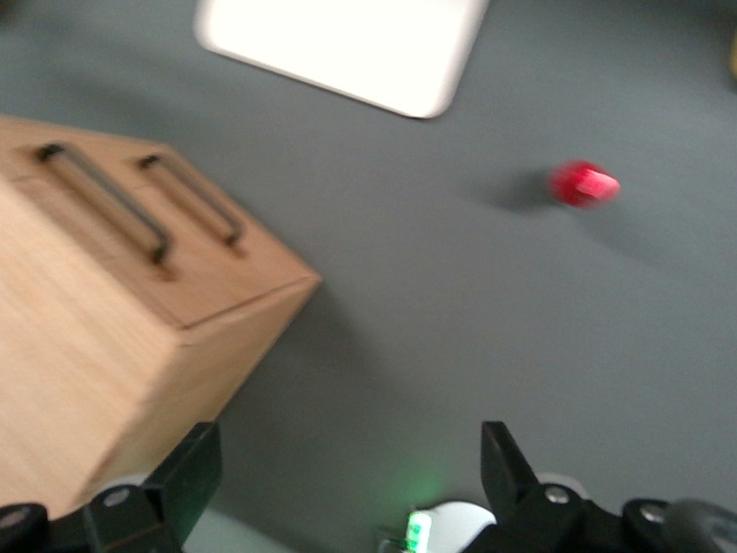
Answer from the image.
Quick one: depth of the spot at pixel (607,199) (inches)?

23.0 inches.

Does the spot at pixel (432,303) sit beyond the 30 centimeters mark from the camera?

Yes.

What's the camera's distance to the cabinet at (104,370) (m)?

0.404 meters.

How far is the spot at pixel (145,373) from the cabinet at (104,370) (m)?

0.045 meters.

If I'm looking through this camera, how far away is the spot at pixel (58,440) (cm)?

43.6 centimeters.

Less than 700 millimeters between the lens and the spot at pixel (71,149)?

Yes.

